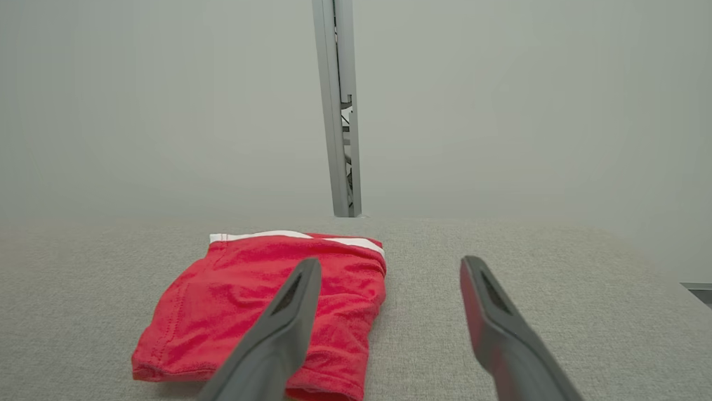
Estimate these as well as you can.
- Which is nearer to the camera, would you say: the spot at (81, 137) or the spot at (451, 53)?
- The spot at (451, 53).
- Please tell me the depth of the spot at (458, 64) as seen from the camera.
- Approx. 27.2 in.
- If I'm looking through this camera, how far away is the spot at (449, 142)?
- Approx. 29.4 in.
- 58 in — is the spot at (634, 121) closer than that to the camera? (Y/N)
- Y.
